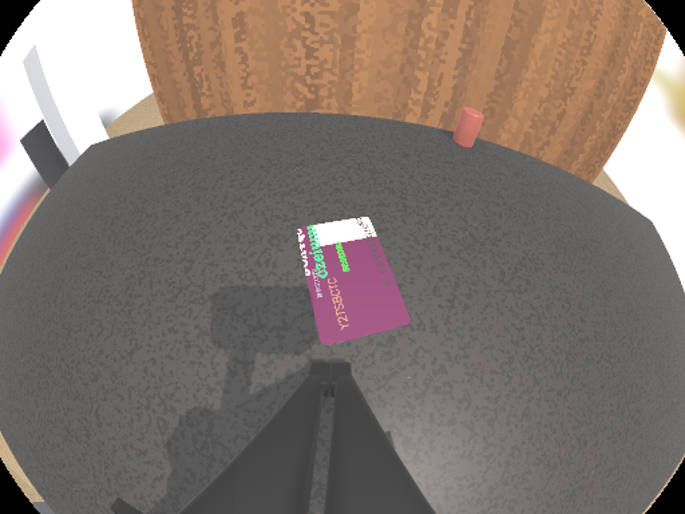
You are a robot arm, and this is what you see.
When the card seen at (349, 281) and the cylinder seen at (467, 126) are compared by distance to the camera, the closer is the card.
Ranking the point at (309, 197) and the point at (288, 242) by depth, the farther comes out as the point at (309, 197).
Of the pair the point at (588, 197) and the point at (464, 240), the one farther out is the point at (588, 197).
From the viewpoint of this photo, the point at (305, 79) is 46.7 centimeters away.
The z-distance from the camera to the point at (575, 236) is 19.2 centimeters.
